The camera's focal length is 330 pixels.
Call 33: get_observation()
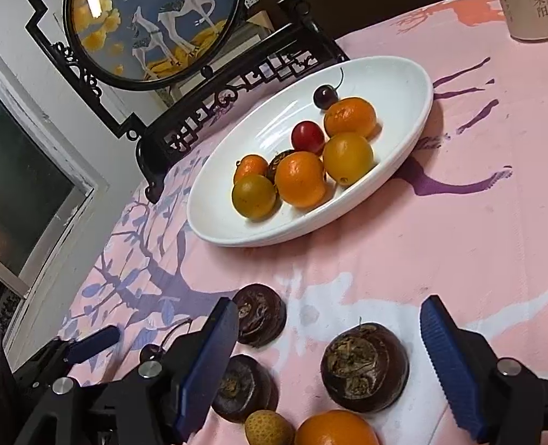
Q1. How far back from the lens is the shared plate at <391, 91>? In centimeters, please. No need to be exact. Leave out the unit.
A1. 28

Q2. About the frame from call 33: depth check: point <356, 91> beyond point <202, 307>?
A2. yes

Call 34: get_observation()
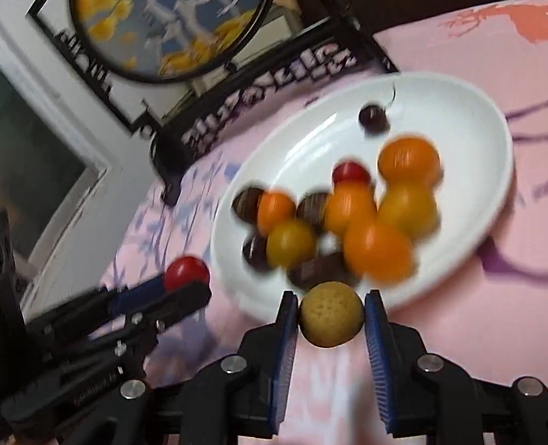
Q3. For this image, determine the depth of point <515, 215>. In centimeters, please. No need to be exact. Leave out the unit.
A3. 17

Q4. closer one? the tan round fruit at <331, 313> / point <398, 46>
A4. tan round fruit at <331, 313>

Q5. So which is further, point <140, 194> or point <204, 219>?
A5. point <140, 194>

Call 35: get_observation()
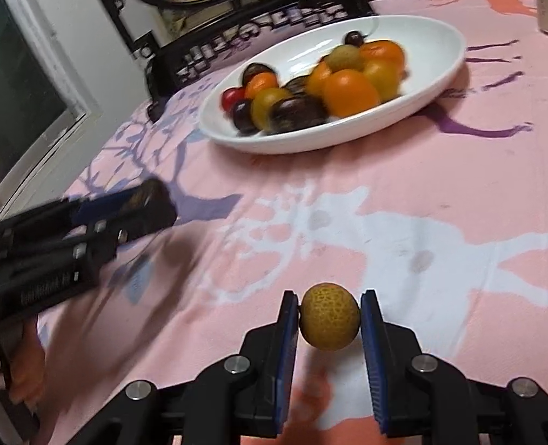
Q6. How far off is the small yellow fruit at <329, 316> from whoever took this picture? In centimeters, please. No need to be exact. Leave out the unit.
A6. 11

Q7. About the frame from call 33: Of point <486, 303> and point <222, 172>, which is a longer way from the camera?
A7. point <222, 172>

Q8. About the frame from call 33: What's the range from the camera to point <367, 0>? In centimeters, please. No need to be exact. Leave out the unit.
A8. 90

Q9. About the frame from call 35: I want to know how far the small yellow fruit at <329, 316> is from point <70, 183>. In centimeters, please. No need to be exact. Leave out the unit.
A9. 138

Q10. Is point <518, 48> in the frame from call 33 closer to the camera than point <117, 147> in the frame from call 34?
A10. yes

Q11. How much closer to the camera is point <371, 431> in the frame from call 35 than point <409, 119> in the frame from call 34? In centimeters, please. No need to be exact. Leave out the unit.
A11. 17

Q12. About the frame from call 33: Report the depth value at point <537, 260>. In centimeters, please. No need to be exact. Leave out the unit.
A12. 12

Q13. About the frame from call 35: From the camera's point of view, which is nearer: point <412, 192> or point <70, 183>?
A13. point <412, 192>

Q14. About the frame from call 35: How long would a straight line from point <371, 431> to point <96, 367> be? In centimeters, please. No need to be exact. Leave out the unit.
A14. 19

